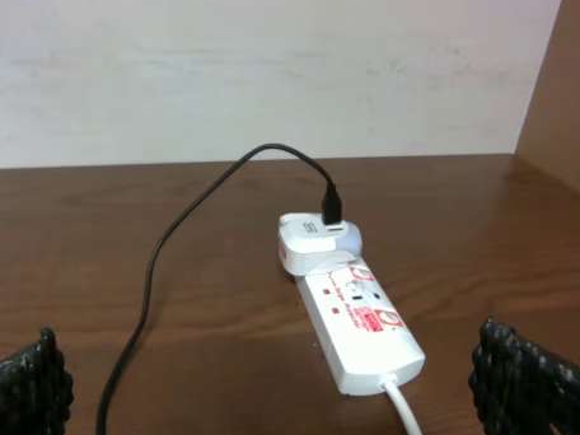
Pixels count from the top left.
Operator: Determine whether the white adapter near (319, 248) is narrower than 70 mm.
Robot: yes
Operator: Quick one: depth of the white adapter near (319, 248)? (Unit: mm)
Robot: 341 mm
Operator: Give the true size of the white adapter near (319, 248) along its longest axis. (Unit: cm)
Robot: 7 cm
